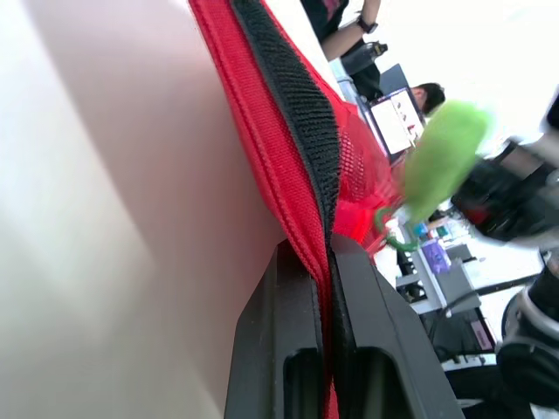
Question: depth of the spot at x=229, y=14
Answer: approx. 81 mm

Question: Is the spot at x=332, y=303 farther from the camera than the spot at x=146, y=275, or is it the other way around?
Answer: the spot at x=146, y=275

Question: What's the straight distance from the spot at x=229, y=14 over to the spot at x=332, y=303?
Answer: approx. 71 mm

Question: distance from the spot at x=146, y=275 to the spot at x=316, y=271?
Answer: approx. 52 mm

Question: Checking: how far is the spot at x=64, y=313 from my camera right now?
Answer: approx. 80 mm

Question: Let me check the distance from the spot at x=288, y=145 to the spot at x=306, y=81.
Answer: approx. 22 mm

